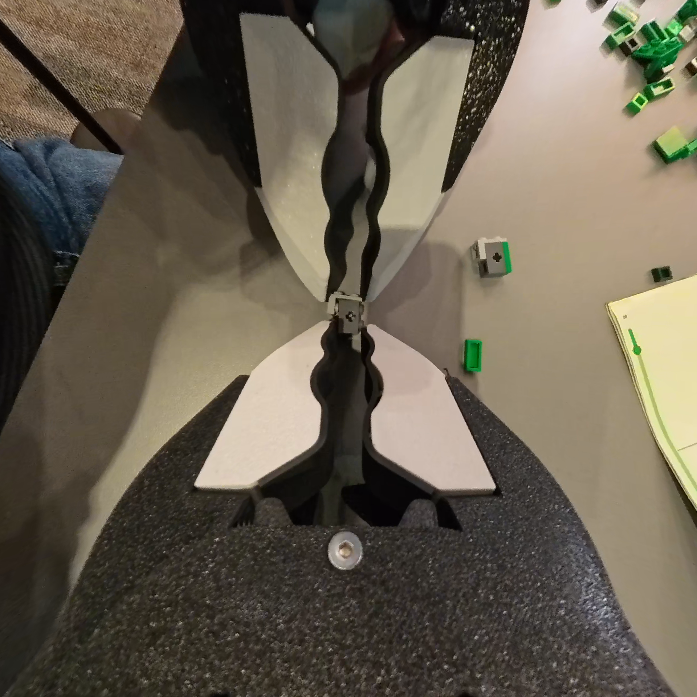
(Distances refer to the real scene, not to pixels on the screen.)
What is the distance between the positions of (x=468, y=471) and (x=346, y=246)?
120 mm

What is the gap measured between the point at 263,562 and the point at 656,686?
5.8 cm

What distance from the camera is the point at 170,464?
6.7cm

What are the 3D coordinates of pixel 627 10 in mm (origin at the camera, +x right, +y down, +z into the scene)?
(162, -196, 170)

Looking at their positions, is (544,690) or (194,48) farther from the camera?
(194,48)

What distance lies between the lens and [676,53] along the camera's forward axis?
0.542 ft

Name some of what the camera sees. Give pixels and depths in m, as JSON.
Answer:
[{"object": "light grey plate", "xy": [337, 302], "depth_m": 0.141}, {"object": "green plate", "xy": [473, 356], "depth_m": 0.150}, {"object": "dark grey brick", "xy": [350, 318], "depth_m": 0.140}, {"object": "instruction booklet", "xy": [664, 369], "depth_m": 0.159}]

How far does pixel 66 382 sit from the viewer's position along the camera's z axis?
135 mm

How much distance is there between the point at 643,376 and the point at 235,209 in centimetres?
23.2

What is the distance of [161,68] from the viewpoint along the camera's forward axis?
0.813 metres

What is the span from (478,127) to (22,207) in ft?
0.797

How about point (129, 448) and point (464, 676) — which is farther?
point (129, 448)

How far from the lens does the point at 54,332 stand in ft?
0.445

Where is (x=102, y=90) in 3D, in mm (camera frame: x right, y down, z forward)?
(-666, -701, 794)

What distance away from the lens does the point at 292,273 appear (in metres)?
0.147

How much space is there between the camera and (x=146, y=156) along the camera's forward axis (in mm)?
145

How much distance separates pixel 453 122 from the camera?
97mm

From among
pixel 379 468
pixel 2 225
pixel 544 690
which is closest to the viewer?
pixel 544 690
